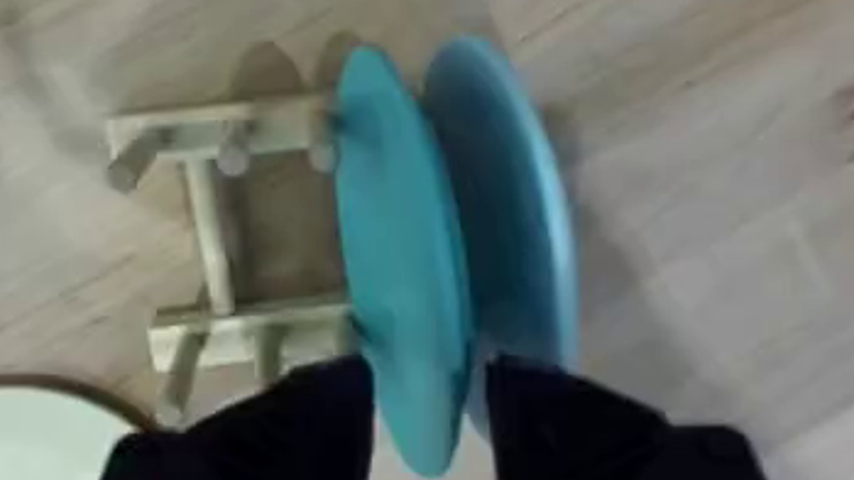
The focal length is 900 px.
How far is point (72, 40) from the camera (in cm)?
27.2
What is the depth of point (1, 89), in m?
0.27
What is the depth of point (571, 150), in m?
0.30
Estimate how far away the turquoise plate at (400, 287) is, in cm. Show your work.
Real span ≈ 10.9 cm
Edges: (371, 46), (437, 477)
Span in pixels = √((437 - 371)² + (477 - 46)²) = 436 px
Depth = focal length · real span / span in pixels = 900 · 10.9 / 436 = 22.5 cm
